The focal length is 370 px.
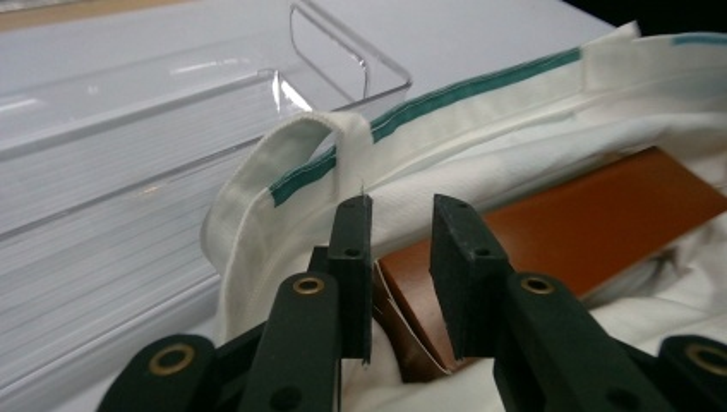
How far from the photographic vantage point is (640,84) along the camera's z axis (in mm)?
221

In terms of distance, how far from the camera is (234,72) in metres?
0.297

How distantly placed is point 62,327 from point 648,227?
10.68 inches

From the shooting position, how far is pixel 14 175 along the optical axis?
0.212m

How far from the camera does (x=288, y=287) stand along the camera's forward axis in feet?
0.228

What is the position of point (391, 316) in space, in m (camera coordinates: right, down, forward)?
(0.011, 0.042, 0.141)

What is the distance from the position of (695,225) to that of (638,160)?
0.143ft

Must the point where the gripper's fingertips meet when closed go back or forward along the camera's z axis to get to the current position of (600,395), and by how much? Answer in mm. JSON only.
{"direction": "back", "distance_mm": 67}

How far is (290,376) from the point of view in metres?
0.051

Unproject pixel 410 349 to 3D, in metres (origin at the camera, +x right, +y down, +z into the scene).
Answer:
(0.017, 0.051, 0.134)

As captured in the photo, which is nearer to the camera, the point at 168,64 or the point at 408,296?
the point at 408,296

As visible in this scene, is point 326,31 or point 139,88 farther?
point 326,31

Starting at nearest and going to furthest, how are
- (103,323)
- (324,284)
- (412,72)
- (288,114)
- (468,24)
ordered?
(324,284)
(103,323)
(288,114)
(412,72)
(468,24)

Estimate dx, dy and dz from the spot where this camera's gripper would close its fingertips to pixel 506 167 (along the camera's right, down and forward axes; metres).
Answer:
(0.056, -0.025, 0.057)

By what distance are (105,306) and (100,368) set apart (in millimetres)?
28

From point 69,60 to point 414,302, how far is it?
0.322 meters

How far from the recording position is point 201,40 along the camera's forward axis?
321mm

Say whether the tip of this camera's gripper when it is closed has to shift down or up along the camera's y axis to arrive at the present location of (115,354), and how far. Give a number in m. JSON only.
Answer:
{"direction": "down", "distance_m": 0.057}

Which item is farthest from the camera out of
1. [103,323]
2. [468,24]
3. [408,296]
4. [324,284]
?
[468,24]

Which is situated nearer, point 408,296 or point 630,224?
point 408,296

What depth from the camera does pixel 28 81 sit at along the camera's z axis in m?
0.265

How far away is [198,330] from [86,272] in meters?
0.066

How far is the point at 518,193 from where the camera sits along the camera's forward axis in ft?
0.574

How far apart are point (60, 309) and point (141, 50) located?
0.738 feet

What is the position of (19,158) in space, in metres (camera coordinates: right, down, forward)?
(-0.205, -0.028, 0.220)

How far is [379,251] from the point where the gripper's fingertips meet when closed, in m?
0.029

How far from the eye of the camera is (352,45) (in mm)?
344
